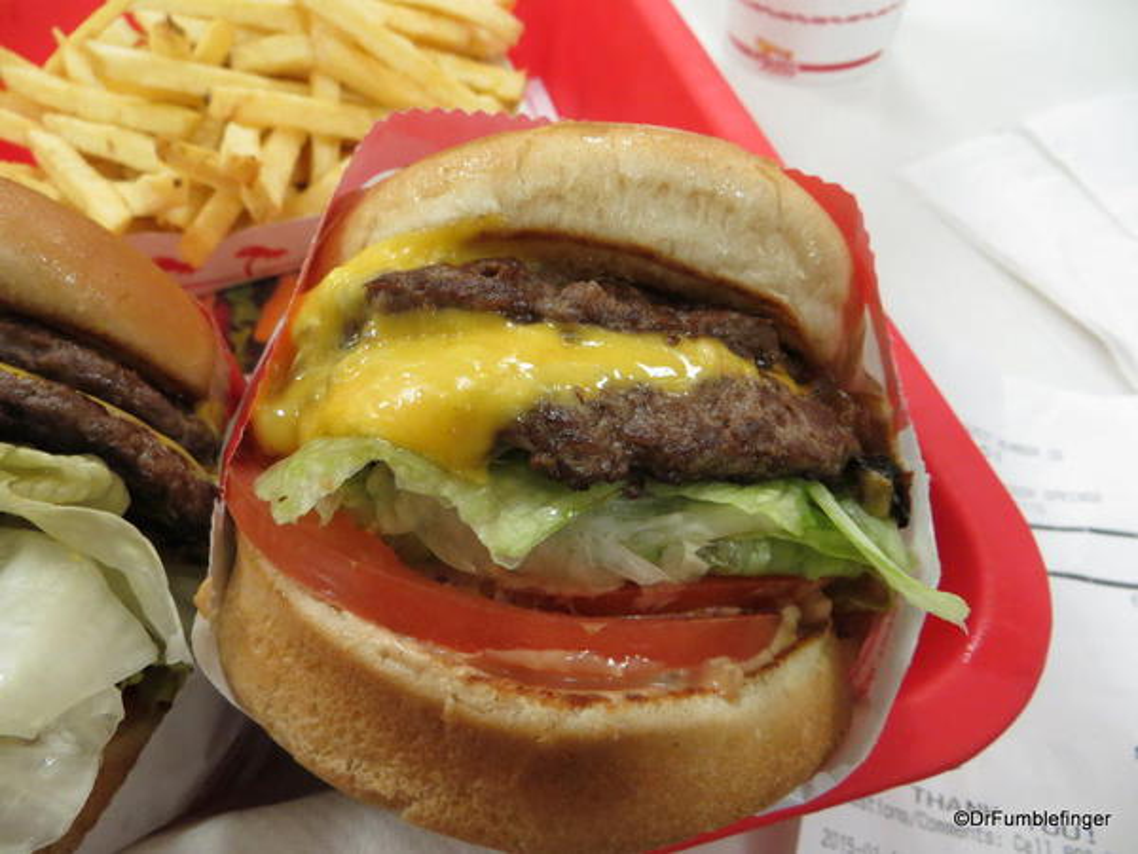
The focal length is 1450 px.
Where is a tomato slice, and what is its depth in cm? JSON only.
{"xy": [465, 612], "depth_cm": 24.4}
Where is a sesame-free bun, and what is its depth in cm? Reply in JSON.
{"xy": [632, 217], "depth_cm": 25.1}
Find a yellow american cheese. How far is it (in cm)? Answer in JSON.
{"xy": [450, 361], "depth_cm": 24.2}
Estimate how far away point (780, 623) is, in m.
0.253
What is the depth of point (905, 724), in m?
0.279
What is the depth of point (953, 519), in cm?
29.8
